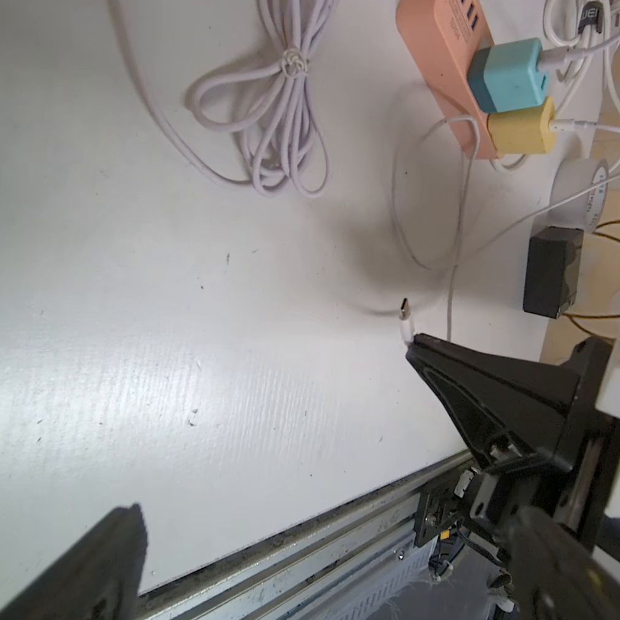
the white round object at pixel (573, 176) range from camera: 55.2 cm
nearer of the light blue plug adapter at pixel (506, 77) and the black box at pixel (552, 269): the light blue plug adapter
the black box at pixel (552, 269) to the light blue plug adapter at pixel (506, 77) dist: 31.6 cm
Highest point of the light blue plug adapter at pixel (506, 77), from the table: 7.6 cm
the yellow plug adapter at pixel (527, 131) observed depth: 32.4 cm
